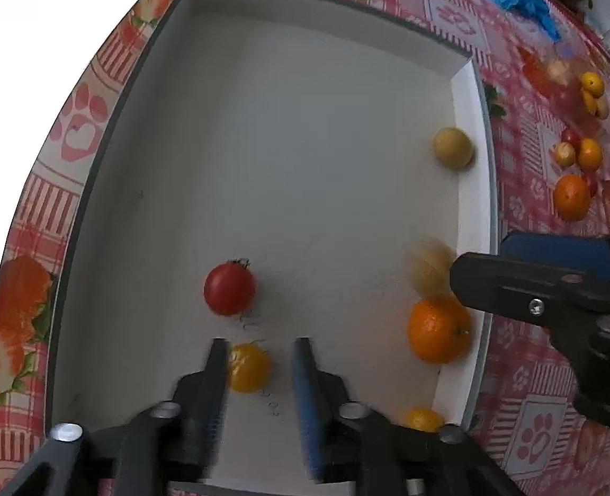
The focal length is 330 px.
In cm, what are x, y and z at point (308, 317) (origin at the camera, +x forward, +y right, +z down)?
(16.9, 0.2, 3.6)

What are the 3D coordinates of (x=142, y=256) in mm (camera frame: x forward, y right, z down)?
(156, -85, 4)

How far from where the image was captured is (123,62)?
161 millimetres

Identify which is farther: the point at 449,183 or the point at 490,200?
the point at 449,183

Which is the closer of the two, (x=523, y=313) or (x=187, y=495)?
(x=523, y=313)

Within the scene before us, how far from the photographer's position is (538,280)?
0.241 feet

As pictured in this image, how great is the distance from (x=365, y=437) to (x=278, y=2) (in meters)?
0.249

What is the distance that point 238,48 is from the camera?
191mm

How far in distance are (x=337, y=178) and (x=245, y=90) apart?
80 millimetres

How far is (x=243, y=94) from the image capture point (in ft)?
0.606

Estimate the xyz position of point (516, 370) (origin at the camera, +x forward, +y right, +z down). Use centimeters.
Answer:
(19.5, 16.2, 8.7)

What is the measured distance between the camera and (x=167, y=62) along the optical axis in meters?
0.172

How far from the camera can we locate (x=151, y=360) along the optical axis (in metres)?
0.148

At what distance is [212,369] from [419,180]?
0.169 metres

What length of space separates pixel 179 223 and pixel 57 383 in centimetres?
10.6

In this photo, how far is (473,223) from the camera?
18.7cm

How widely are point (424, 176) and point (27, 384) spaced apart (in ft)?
0.904

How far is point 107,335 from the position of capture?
0.474 ft

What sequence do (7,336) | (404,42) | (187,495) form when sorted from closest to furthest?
(7,336)
(187,495)
(404,42)

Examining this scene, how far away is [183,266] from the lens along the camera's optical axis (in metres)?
0.160

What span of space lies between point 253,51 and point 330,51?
0.179ft

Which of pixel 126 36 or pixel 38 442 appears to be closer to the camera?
pixel 38 442

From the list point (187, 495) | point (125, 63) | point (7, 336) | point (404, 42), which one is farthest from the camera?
point (404, 42)
